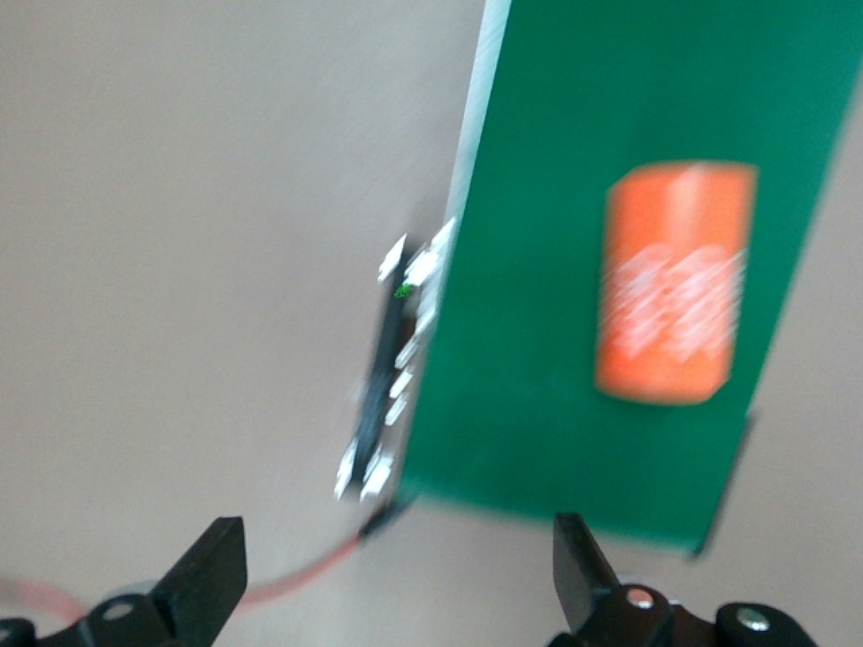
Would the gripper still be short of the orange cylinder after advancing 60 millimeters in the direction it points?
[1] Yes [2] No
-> [2] No
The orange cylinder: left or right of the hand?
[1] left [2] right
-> [2] right
